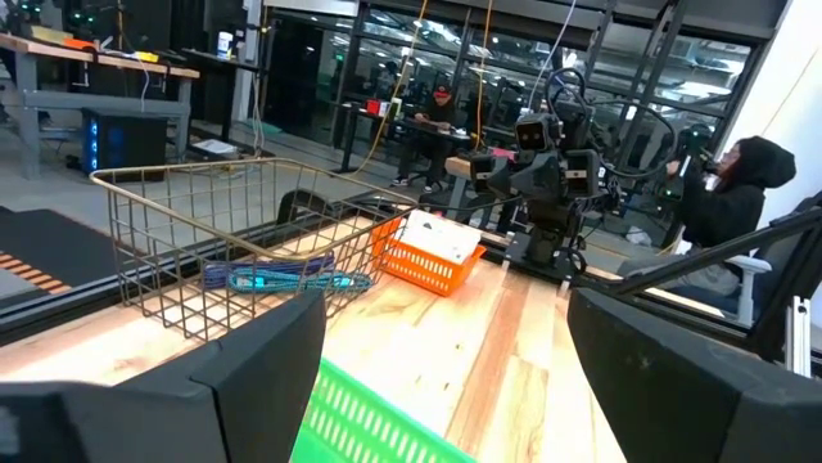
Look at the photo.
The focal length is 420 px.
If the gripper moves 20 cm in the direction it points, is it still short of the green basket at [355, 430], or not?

No.

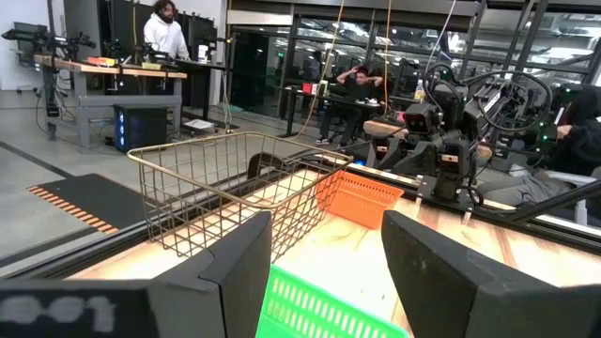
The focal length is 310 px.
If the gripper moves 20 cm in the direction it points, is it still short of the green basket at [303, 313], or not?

No.

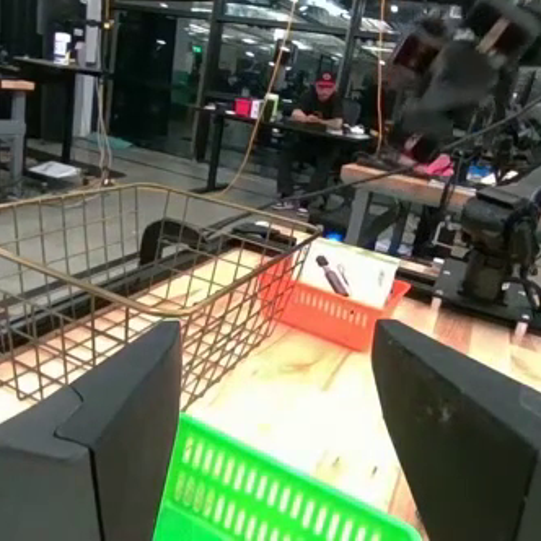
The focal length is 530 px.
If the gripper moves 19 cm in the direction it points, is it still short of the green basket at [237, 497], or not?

No.

